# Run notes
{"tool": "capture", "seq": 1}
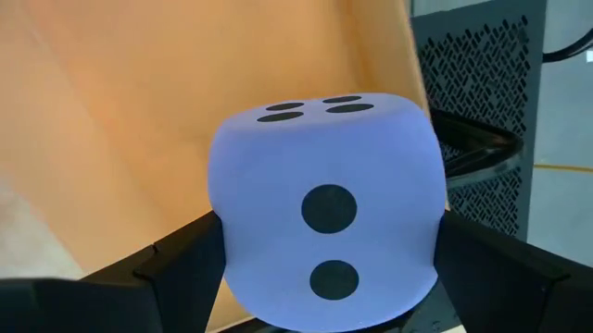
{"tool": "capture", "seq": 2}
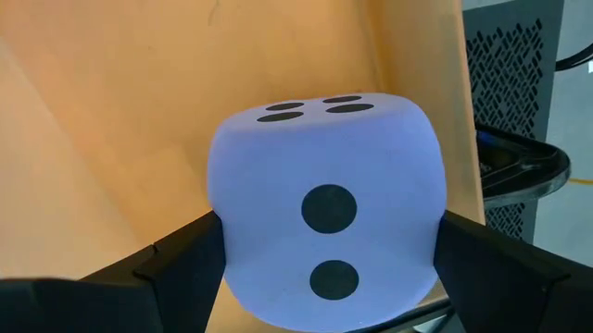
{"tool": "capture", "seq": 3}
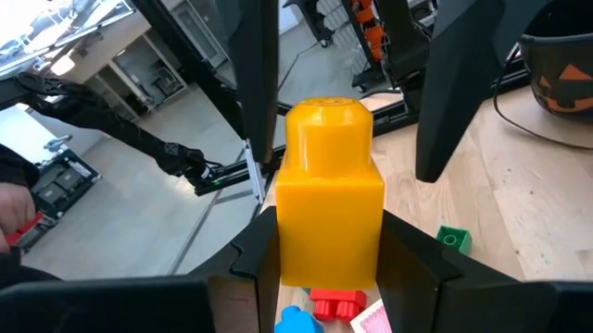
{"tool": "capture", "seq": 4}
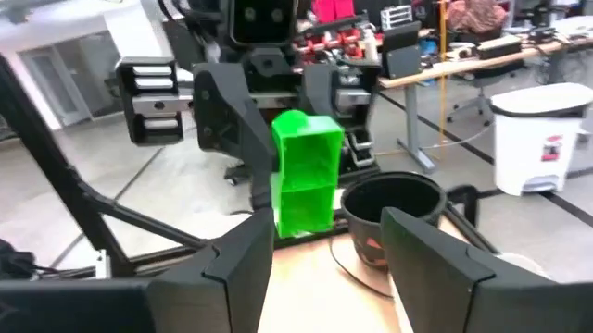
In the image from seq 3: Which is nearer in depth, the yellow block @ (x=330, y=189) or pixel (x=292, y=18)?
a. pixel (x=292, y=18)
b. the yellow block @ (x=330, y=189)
b
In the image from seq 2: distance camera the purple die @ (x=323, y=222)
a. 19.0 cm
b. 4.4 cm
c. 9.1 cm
c
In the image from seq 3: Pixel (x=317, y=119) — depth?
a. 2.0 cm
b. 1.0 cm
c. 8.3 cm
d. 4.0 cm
c
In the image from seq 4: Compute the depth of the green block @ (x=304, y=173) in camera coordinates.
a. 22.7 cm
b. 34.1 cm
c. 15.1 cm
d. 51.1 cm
c
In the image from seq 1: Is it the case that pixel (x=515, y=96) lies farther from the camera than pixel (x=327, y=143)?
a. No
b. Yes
b
